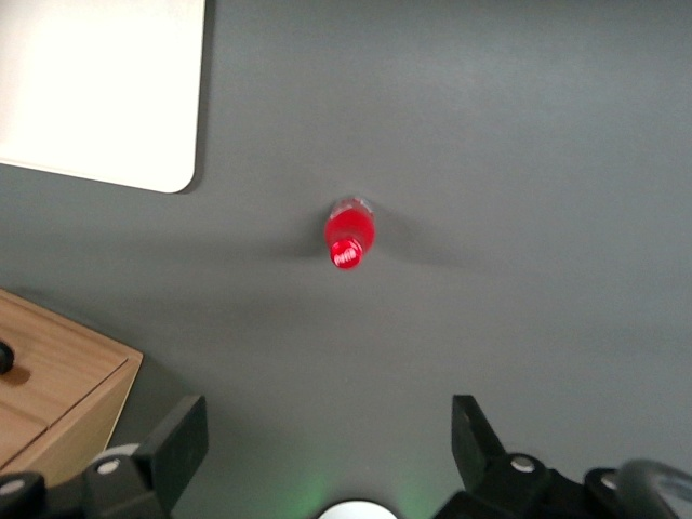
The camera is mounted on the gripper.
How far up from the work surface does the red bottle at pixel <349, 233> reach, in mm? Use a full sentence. As it sits, the red bottle at pixel <349, 233> is 153 mm tall.
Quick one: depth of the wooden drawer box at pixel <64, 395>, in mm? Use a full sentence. In this image, the depth of the wooden drawer box at pixel <64, 395> is roughly 481 mm.
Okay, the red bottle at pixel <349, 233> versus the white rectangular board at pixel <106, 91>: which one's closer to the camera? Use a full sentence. The red bottle at pixel <349, 233> and the white rectangular board at pixel <106, 91> differ in depth, and the closer of them is the red bottle.
